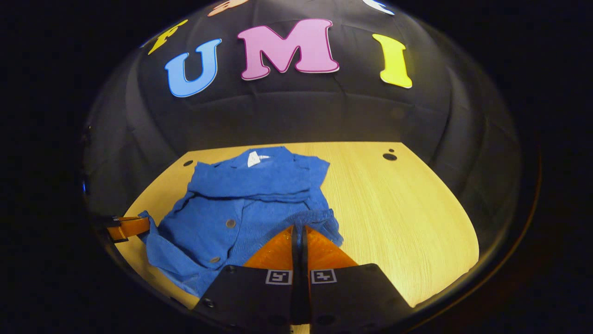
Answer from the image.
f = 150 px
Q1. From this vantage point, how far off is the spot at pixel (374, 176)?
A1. 37.2 cm

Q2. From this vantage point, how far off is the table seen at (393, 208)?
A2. 26.9 cm

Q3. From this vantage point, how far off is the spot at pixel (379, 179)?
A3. 35.8 cm

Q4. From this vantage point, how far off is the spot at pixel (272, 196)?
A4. 30.9 cm

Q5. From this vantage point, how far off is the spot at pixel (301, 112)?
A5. 51.6 cm

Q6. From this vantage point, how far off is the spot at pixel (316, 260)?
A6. 8.3 cm

